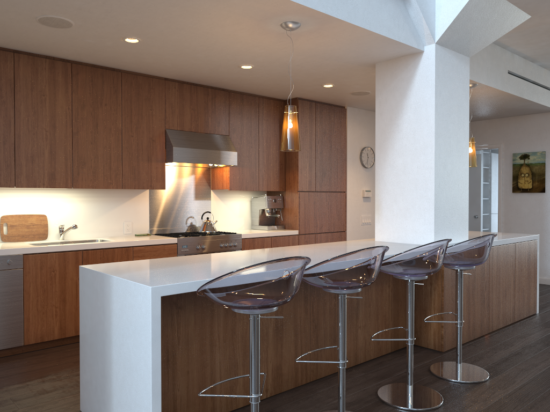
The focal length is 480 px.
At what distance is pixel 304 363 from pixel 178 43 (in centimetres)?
263

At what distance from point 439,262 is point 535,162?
512 centimetres

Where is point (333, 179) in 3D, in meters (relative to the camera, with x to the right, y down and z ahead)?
(0.77, -0.34, 6.28)

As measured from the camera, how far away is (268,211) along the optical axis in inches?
234

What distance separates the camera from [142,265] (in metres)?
2.82

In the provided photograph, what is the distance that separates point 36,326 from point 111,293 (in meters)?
1.88

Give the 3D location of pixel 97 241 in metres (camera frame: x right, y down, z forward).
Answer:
(-1.75, 0.35, 4.70)

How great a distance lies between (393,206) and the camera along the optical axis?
426 centimetres

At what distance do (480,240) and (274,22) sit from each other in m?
2.06

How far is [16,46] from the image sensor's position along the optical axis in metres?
3.91

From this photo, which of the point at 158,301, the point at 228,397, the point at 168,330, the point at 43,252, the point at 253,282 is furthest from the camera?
the point at 43,252

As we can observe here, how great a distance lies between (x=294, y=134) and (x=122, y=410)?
80.0 inches

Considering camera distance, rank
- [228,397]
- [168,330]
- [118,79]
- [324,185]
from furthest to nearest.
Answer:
1. [324,185]
2. [118,79]
3. [228,397]
4. [168,330]

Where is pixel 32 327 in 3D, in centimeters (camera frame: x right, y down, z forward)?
(-197, 99, 387)

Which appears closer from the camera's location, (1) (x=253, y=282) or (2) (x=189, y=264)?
(1) (x=253, y=282)

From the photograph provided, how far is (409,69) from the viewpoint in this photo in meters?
4.13

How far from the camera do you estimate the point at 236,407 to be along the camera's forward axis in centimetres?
281

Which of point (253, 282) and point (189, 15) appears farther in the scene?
point (189, 15)

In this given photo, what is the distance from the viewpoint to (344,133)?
253 inches

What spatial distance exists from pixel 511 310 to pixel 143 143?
4.01 metres

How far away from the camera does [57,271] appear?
3995mm

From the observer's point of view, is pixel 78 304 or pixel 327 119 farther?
pixel 327 119

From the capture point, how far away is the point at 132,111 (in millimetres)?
4662
